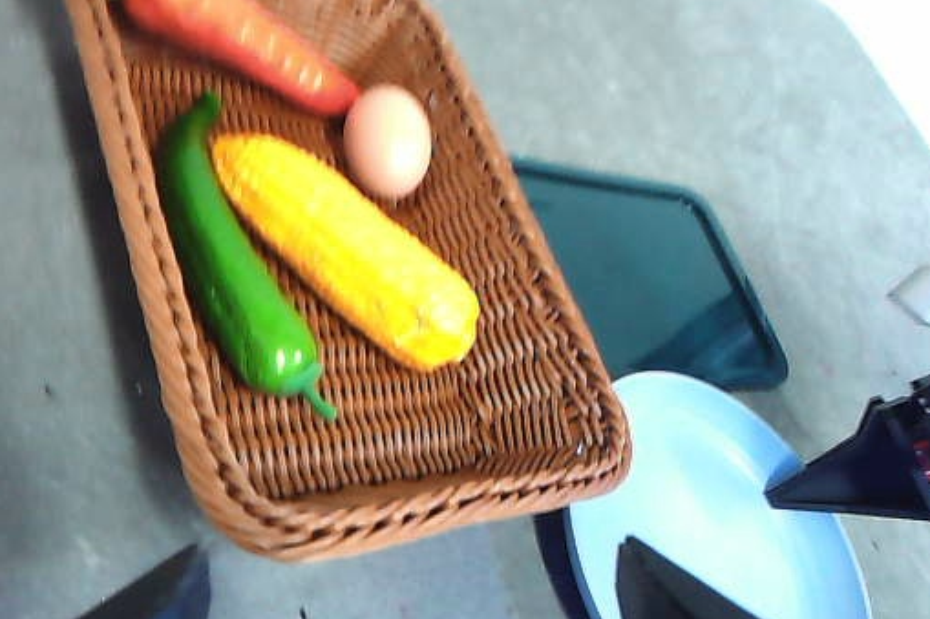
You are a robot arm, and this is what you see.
Once the picture is rotated 180 degrees, which would have the smaller top-origin y pixel value, the pinkish egg seen at [388, 139] or the green pepper seen at [234, 274]? The green pepper
Does the right side of the frame lie nearer to the carrot than the left side does? No
Excluding the object nearer the left edge of the view, which one remains, the green pepper seen at [234, 274] or the pinkish egg seen at [388, 139]? The pinkish egg
In the camera's image, would moving the pinkish egg seen at [388, 139] straight to the left head it toward the carrot? Yes
Zoomed in at the bottom of this image and scrolling up, which of the carrot or the pinkish egg seen at [388, 139] comes into view first? The pinkish egg
